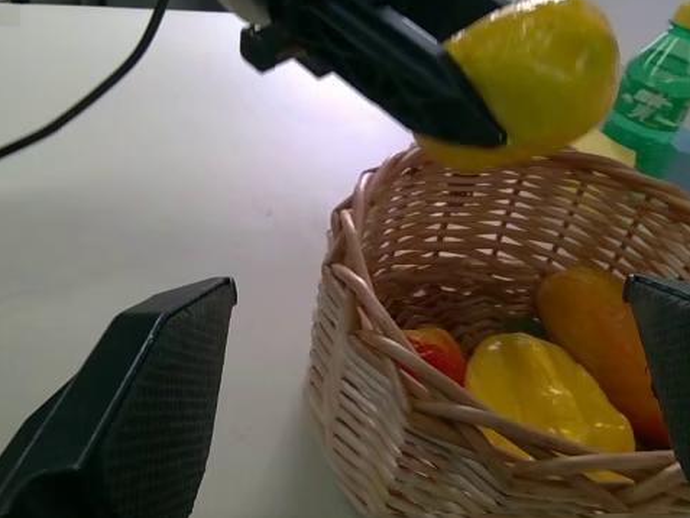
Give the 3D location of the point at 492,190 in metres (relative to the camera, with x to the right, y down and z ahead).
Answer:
(0.077, -0.036, 0.299)

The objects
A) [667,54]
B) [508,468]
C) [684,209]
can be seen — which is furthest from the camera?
[667,54]

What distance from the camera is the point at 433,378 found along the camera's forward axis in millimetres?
160

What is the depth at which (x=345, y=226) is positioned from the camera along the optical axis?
0.654 feet

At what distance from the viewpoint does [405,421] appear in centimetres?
16.7

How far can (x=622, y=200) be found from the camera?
293 millimetres

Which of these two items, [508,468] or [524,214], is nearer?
[508,468]

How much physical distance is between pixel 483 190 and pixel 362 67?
13.4 centimetres

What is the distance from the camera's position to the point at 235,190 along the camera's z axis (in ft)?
1.330

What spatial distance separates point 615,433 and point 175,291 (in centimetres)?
19.0

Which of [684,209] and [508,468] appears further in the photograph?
[684,209]

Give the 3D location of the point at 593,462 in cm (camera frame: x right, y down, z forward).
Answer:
(6.5, 5.3, 14.6)

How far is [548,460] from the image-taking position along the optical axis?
152mm

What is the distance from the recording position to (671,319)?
0.278ft

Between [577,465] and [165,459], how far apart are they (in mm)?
116

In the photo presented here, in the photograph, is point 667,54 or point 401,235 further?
point 667,54

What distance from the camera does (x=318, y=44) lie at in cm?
19.1

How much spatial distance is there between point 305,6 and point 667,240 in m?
0.213

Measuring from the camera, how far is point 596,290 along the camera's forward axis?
0.286 m

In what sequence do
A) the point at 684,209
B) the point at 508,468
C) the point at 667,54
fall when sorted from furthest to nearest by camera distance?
the point at 667,54, the point at 684,209, the point at 508,468

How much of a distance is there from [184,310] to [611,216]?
0.275m

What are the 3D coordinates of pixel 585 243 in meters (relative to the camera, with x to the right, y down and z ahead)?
(0.132, -0.008, 0.312)

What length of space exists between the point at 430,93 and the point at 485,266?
0.555ft
